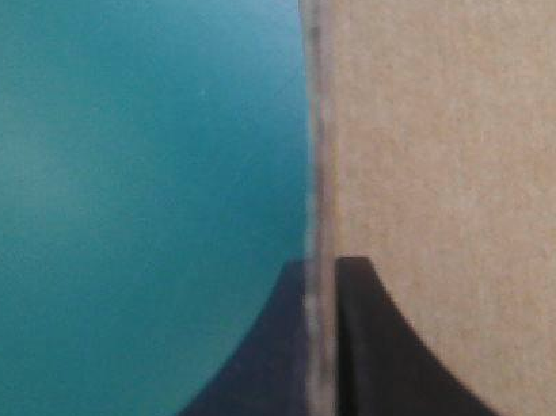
Under 8 cm from the camera, the point at (303, 285)?

no

Check whether the distance from the camera to the point at (373, 415) exceeds 3 cm.

yes

distance from camera to the point at (366, 367)? Report lengths in centimeters. Round it. Just the number.

8

In this picture, how far from the camera is the point at (362, 296)? Report lengths in centimeters. Round it. Just the number.

10

Depth estimate for the point at (380, 415), please. Report lengths in centimeters. Round it. Just the number.

7

What is the depth value of the point at (324, 287)? Report lengths in centimeters. Round it. Just the number.

11

what depth is the point at (358, 397) at
Report lengths in centimeters. Round it. Just the number.

8

